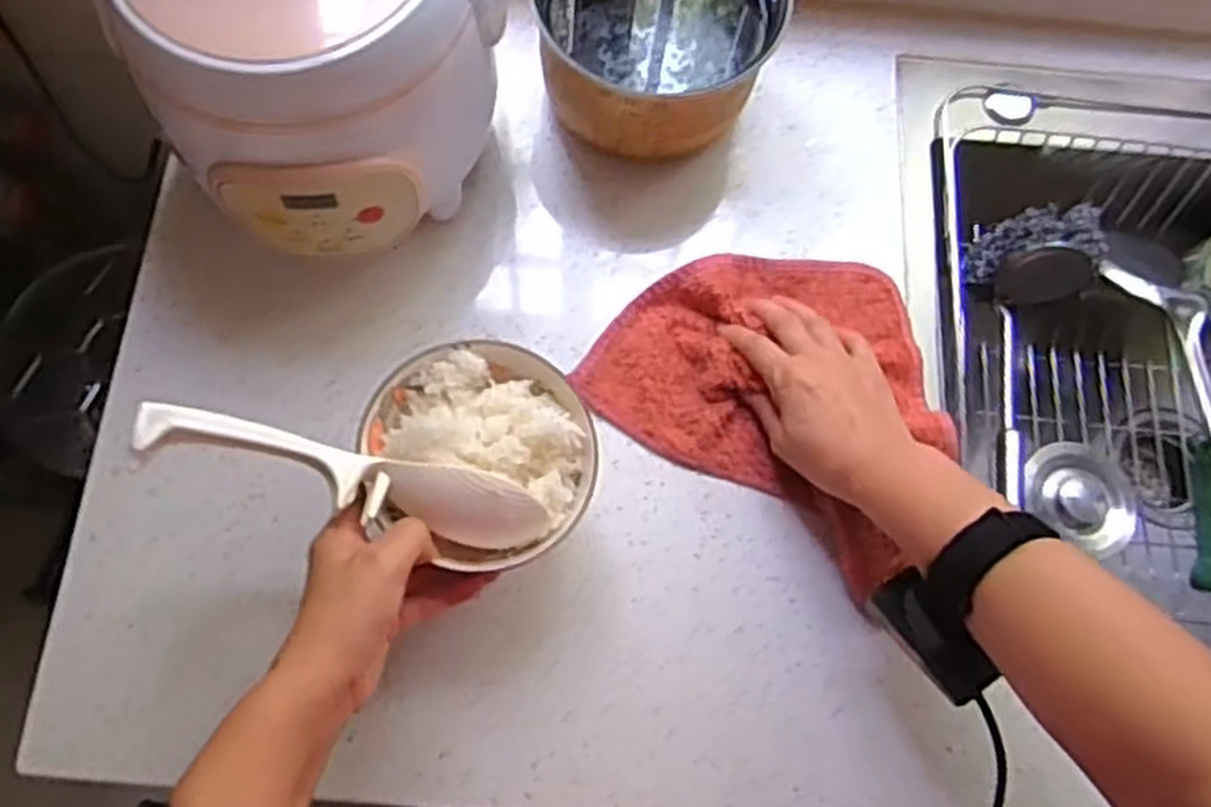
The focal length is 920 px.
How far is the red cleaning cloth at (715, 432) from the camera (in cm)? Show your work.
Opposite edges: (591, 345), (901, 570)
True size ≈ 25.0 cm
Size in pixels = √((901 − 591)² + (570 − 345)²) = 383 px
Distance = focal length × true size / size in pixels = 920 × 25.0 / 383 = 60.1 cm
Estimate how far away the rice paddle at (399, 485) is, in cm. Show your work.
Opposite edges: (132, 433), (552, 526)
True size ≈ 21.6 cm
Size in pixels = √((552 − 132)² + (526 − 433)²) = 430 px
Distance = focal length × true size / size in pixels = 920 × 21.6 / 430 = 46.2 cm
